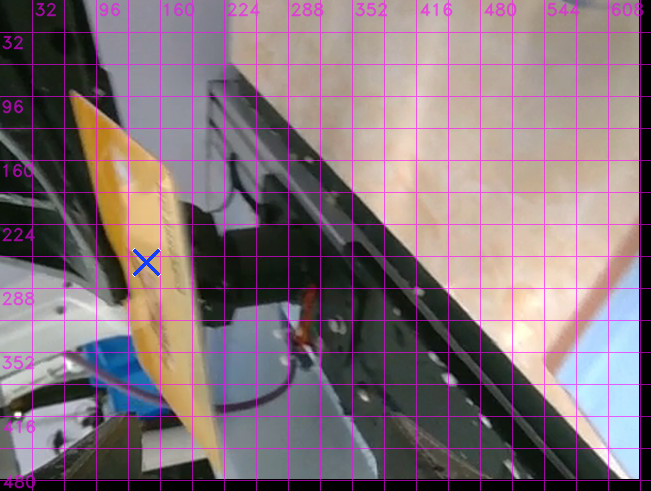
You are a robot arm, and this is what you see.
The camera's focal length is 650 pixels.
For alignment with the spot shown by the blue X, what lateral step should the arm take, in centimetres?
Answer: Just about 2.7 centimetres left.
